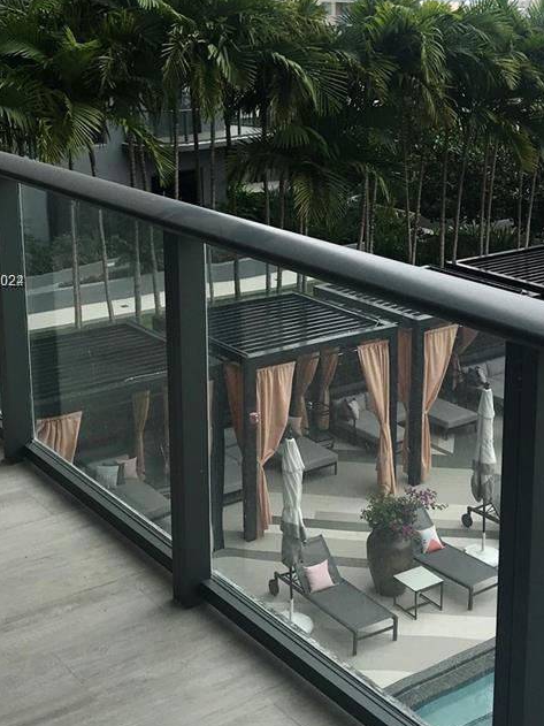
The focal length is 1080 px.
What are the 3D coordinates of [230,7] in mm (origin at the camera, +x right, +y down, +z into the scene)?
(-617, -5241, 15661)

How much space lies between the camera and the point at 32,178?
2.67 metres

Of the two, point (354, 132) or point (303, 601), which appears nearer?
point (303, 601)

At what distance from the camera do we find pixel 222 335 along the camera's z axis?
7.08 feet

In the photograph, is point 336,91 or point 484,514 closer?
point 484,514

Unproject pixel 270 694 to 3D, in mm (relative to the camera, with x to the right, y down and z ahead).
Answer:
(0, 623, 2097)

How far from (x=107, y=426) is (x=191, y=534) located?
19.0 inches

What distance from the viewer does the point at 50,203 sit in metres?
2.76

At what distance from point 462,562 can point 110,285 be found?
1.24 meters

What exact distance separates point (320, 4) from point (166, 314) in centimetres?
1763

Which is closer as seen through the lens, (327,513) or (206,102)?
(327,513)

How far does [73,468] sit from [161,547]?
51 centimetres

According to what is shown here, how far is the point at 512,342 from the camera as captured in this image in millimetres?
1441

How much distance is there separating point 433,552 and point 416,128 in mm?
20167

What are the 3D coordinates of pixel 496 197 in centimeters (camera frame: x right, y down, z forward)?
(654, -482, 3098)

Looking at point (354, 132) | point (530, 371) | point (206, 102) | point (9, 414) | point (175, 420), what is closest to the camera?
point (530, 371)

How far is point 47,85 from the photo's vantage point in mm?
13078

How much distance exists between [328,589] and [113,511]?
3.03 feet

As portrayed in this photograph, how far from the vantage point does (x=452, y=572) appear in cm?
168

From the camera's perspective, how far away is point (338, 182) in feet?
62.7

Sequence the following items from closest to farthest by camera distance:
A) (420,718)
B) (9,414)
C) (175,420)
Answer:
1. (420,718)
2. (175,420)
3. (9,414)

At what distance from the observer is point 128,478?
268 cm

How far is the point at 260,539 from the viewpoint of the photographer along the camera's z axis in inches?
85.2
